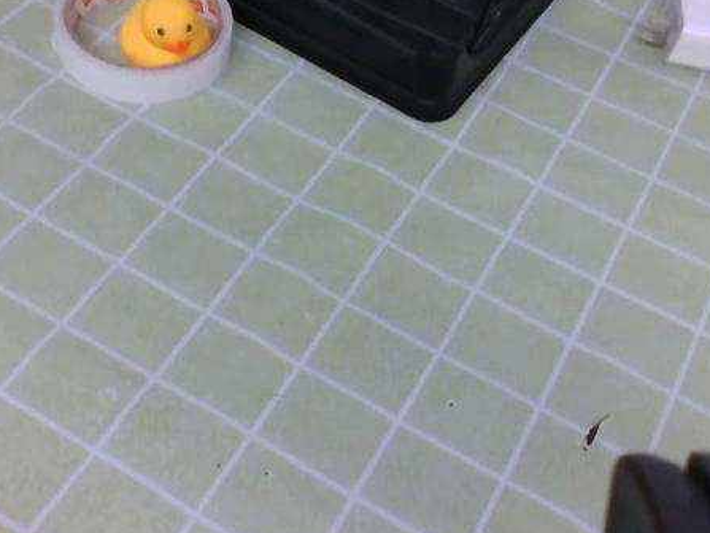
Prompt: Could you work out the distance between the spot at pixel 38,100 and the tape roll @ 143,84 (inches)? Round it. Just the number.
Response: 2

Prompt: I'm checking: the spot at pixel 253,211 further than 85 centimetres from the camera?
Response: No

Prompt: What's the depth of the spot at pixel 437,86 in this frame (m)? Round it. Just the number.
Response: 0.51

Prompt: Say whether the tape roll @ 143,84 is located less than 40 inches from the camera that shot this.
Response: Yes

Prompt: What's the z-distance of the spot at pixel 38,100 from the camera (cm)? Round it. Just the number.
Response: 48

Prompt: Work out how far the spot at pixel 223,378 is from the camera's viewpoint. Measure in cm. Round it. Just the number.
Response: 41

